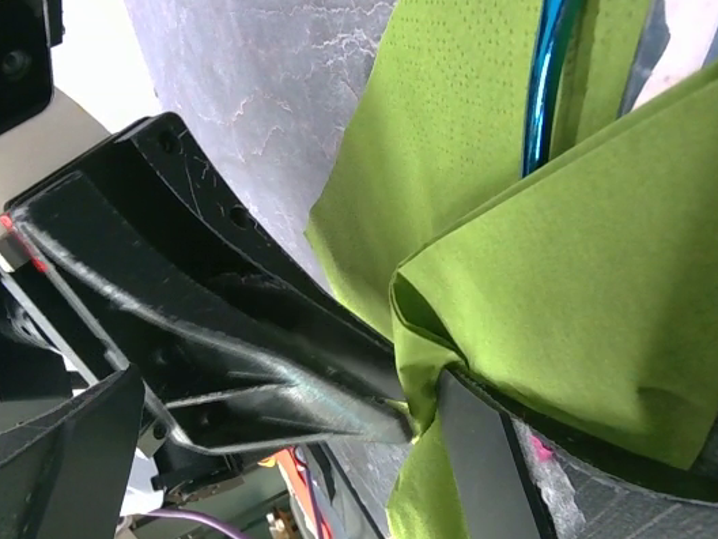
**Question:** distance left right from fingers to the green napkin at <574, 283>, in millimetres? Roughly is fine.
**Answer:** 46 millimetres to the right.

